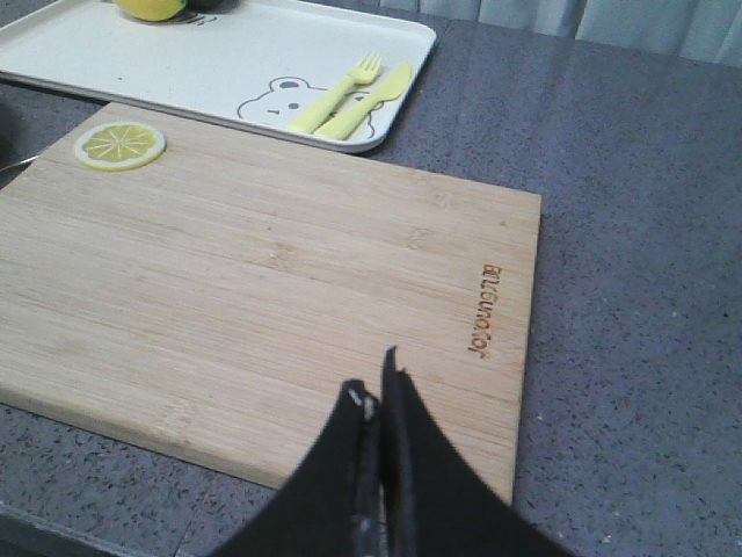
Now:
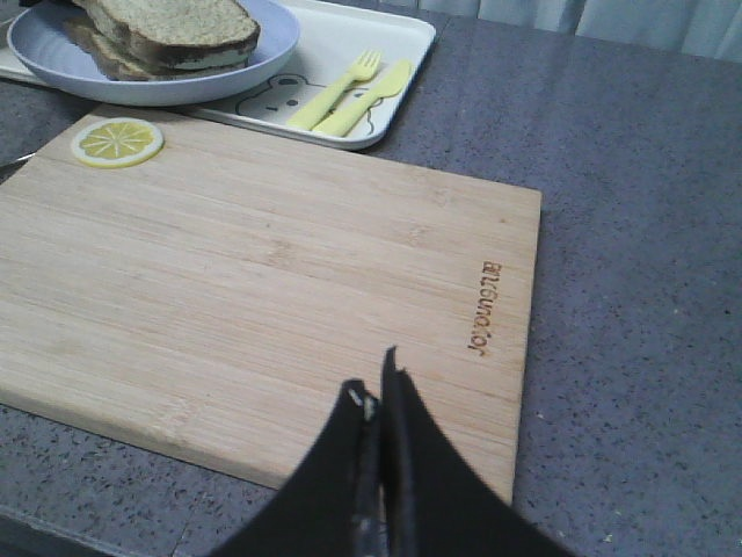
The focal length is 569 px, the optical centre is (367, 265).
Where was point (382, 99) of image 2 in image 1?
[382, 102]
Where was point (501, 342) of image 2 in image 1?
[501, 345]
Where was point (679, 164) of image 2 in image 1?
[678, 167]
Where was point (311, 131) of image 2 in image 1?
[312, 134]
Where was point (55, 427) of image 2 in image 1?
[58, 427]
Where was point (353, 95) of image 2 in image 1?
[354, 99]
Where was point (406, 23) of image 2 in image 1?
[406, 27]
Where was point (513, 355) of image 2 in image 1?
[512, 357]
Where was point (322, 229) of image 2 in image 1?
[324, 231]
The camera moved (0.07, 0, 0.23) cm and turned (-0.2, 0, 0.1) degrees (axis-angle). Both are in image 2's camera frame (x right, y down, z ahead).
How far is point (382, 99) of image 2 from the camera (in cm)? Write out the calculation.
Match in image 1: (382, 102)
Lens distortion: small
With the camera's turn undone = (382, 102) rotated by (0.2, 0, -0.1) degrees = (382, 100)
Parallax in y = 100 - 99 = 1 px, too small to triangulate
Depth ≈ 49.5 cm
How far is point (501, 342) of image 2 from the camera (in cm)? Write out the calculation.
Match in image 1: (501, 345)
Lens distortion: small
With the camera's turn undone = (501, 345) rotated by (0.2, 0, -0.1) degrees = (501, 343)
Parallax in y = 343 - 342 = 1 px, too small to triangulate
Depth ≈ 28.8 cm
